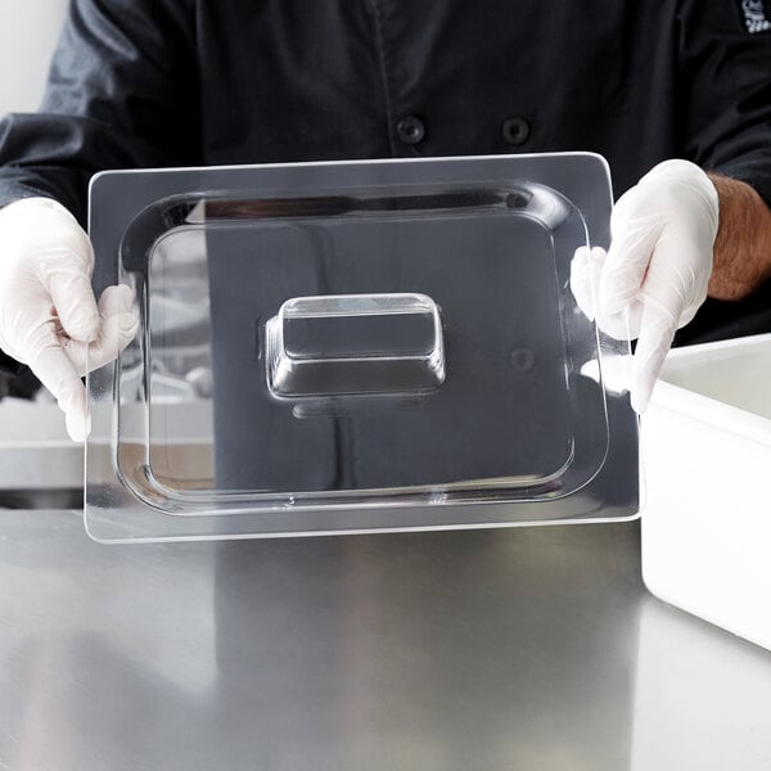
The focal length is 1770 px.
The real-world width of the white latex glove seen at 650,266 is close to 8.3cm.
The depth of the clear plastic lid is 105.5cm.
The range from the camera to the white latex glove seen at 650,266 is 113.1cm.
